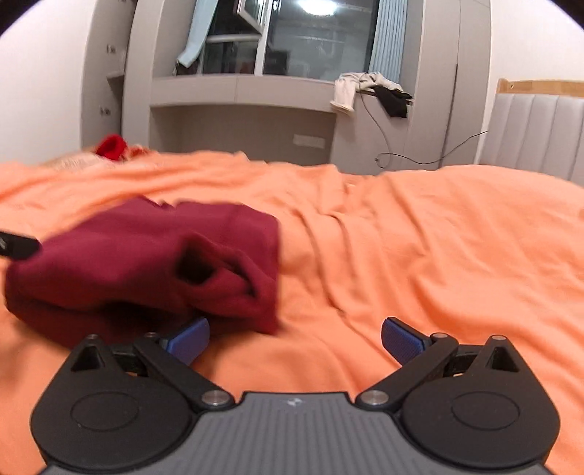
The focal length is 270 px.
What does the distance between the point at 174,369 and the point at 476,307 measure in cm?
25.0

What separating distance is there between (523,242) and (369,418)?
0.338m

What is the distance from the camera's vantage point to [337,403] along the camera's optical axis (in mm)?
57

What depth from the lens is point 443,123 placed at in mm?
1433

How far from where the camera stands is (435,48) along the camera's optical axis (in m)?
1.202

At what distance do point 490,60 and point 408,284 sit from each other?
6.656ft

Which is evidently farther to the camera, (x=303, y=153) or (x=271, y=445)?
(x=303, y=153)

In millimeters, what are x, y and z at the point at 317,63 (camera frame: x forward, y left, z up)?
(2025, -202, 1737)

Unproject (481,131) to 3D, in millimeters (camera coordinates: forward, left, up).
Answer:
(1396, -1269, 836)

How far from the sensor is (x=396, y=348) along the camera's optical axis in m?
0.115

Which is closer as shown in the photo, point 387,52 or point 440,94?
point 440,94

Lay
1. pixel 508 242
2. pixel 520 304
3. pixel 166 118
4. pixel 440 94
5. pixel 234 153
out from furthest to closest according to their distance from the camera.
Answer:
pixel 234 153
pixel 166 118
pixel 440 94
pixel 508 242
pixel 520 304

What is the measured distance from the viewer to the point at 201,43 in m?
1.578

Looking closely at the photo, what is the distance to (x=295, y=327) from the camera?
21.5cm

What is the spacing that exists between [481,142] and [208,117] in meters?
2.137

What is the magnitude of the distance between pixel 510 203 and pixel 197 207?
41.5 centimetres

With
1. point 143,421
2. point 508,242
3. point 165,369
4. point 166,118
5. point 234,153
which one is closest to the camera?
point 143,421

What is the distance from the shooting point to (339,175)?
1.708 feet

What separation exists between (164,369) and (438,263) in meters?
0.285

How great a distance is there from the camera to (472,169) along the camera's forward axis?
1.263 feet

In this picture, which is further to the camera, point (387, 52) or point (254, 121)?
point (254, 121)

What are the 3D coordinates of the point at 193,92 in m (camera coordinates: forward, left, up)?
(1.515, 0.691, 1.098)

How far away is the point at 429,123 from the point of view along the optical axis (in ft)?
4.764
